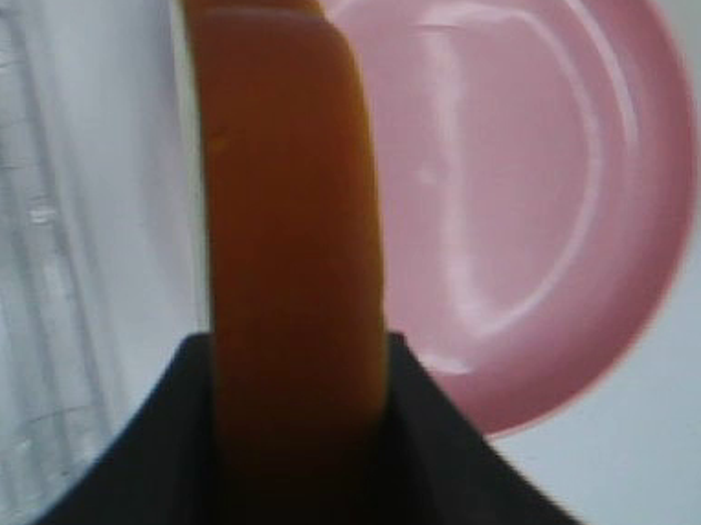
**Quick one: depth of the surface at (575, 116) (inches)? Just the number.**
15.4

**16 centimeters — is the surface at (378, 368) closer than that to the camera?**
yes

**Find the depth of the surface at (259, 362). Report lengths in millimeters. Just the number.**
88

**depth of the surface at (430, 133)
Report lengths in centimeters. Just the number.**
37.1

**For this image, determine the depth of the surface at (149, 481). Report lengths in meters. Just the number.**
0.083

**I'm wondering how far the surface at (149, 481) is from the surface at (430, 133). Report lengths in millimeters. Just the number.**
301

